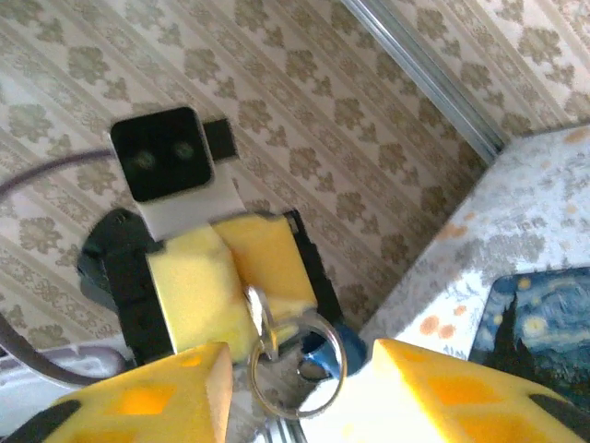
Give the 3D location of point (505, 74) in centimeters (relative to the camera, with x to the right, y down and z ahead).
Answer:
(38.3, -27.0, 65.5)

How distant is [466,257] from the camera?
60.5 cm

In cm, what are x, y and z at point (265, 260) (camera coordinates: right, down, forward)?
(-1.0, 1.2, 11.3)

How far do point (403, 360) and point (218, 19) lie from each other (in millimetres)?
760

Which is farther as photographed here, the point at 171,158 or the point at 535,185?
the point at 535,185

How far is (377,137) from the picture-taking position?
77.0cm

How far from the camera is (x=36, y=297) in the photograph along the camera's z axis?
2.076ft

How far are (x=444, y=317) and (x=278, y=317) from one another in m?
0.502

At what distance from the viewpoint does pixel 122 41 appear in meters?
0.651

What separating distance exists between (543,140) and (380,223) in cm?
34.0

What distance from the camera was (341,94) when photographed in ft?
2.452

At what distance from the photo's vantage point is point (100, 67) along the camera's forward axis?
64.4 cm

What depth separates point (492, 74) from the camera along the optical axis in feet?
2.220

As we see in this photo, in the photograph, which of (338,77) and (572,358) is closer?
(572,358)

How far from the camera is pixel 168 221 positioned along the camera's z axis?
186 mm

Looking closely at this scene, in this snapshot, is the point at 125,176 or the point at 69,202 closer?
the point at 125,176

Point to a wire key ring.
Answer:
(343,361)

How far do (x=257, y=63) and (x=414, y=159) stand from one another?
388mm
